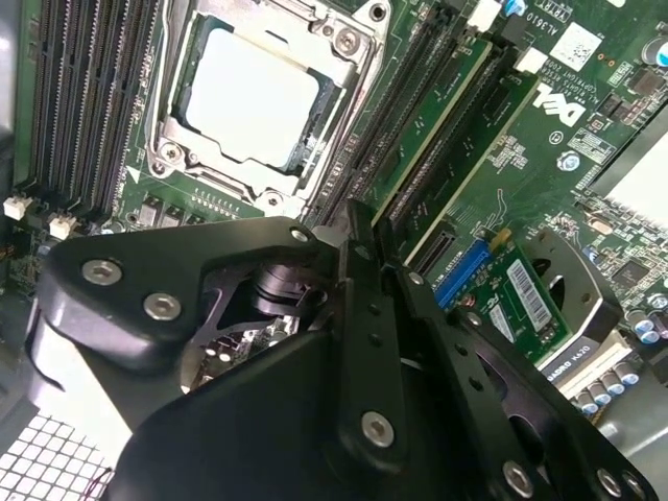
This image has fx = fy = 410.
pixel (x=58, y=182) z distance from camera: 185 millimeters
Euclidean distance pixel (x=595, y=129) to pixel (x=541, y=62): 47 millimeters
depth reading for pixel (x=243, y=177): 173 millimeters
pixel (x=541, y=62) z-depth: 127 millimeters
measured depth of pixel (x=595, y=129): 155 millimeters
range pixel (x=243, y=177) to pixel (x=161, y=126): 39 millimeters
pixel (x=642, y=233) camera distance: 175 millimeters
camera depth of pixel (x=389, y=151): 165 millimeters
